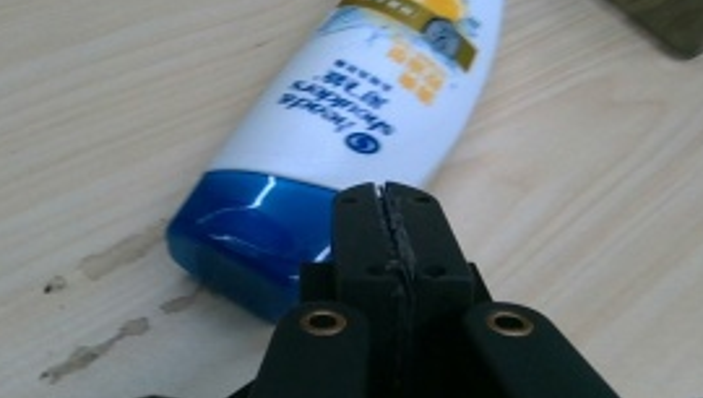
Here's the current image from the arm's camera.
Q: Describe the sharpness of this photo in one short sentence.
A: The photo is soft and slightly blurry.
Q: The shampoo bottle at 352,115 or the spot at 467,107, which one's closer?
A: The shampoo bottle at 352,115 is nearer the lens.
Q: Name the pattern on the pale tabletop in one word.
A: Woodgrain
Q: Work out how far the spot at 27,360 is from the camera's viewpoint.
A: It's 0.147 m away.
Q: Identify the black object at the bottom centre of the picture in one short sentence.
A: It is a gripper with its two fingers closed together.
Q: The shampoo bottle at 352,115 to the spot at 27,360, how far?
A: They're about 0.111 m apart.
